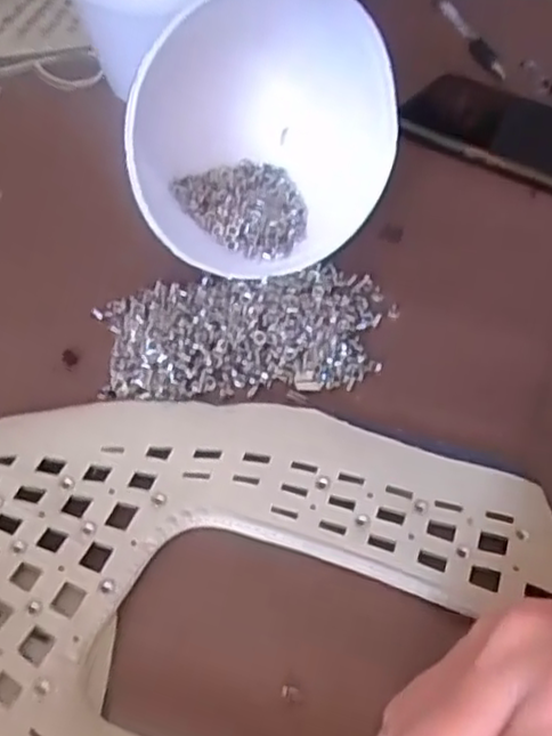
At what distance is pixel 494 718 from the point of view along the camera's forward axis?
0.182 meters

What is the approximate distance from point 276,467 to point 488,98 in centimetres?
30.7

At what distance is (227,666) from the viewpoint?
0.248 metres

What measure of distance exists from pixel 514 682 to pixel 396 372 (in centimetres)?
16.8

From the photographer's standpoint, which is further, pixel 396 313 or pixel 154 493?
pixel 396 313

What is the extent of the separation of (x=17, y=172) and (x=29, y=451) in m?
0.222

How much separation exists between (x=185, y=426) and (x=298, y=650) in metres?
0.097

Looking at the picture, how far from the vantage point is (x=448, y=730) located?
0.609 ft

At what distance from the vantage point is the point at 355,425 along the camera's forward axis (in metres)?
0.305

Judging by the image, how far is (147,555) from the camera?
0.272 m

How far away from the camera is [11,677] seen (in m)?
0.232

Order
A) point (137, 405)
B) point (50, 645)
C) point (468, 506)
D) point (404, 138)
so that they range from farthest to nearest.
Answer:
point (404, 138) > point (137, 405) > point (468, 506) > point (50, 645)

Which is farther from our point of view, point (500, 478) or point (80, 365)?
point (80, 365)

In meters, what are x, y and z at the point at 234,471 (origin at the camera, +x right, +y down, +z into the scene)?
(-0.016, 0.039, 0.293)

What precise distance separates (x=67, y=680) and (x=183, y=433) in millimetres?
100

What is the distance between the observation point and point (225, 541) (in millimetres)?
280

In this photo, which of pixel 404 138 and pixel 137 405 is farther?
pixel 404 138

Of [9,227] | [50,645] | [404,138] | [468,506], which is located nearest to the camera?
[50,645]

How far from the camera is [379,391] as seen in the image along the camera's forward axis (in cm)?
32.4

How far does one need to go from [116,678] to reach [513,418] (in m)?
0.184

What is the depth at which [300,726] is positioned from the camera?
23.5 centimetres

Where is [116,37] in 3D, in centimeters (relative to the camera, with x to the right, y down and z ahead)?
(-9.5, -19.7, 45.3)

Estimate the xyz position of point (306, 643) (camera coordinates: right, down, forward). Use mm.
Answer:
(10, 91, 256)
